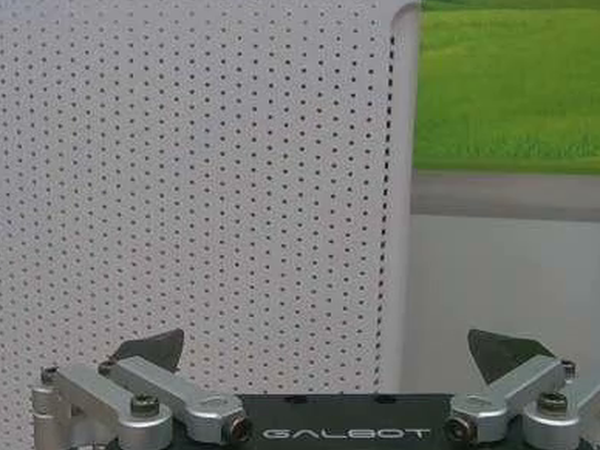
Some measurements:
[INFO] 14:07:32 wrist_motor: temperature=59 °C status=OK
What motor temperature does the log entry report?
59 °C
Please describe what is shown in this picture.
A metallic gripper with dark fingertips, marked "GALBOT", is positioned before a pale panel covered in small holes, with a bright green grass-like image visible at the upper right.
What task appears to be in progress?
No specific task is evident, as the gripper is open and holds nothing.
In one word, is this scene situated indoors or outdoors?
Indoors
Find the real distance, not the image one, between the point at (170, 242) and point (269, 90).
In the real scene, the point at (170, 242) and point (269, 90) are separated by 197 millimetres, point to point.
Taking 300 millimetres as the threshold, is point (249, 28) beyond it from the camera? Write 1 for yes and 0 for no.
1
